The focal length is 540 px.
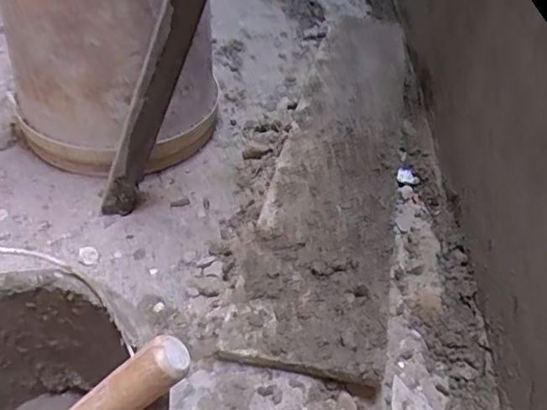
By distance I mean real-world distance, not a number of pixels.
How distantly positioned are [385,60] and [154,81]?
1.853 feet

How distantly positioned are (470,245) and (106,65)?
1.690 feet

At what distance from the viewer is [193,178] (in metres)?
0.804

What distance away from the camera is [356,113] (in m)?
0.882

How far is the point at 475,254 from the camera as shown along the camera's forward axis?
26.83 inches

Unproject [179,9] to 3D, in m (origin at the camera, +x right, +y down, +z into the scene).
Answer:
(-0.098, -0.203, 0.564)

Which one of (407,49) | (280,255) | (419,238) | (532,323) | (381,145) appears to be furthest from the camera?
(407,49)

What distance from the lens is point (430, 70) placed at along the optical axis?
37.23 inches

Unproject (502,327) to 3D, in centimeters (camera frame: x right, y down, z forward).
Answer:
(25.1, 13.4, 59.4)

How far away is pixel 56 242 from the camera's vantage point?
2.283 ft

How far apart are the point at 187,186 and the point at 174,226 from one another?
85mm

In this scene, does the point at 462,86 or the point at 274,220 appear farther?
the point at 462,86

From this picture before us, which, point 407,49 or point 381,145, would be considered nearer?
point 381,145

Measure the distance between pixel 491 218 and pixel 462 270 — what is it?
0.081 metres

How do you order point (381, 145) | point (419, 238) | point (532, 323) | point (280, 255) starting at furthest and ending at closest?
point (381, 145) > point (419, 238) > point (280, 255) > point (532, 323)

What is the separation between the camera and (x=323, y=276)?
0.630 meters

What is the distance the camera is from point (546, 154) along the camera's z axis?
1.770ft

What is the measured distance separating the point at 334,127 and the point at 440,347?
37.8 centimetres

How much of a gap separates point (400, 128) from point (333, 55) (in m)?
0.251

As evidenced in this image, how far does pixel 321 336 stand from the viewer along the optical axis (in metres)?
0.572

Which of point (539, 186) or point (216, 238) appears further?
point (216, 238)

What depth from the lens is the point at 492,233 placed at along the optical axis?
2.113 ft

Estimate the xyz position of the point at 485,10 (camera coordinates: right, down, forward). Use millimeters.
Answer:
(273, -251, 698)
